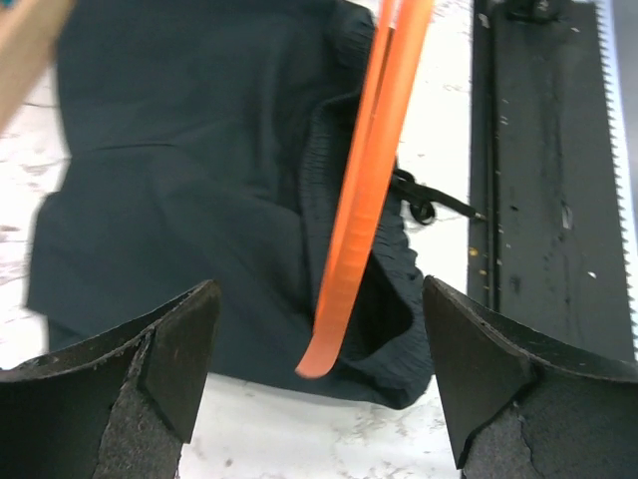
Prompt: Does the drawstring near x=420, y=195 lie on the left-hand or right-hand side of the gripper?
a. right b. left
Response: a

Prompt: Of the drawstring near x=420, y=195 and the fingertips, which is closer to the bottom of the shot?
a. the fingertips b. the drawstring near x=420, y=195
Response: a

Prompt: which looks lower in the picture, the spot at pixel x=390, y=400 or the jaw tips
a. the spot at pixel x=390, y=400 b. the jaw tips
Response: a

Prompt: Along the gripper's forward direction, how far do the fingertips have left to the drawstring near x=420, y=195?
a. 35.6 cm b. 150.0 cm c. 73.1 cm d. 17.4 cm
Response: d

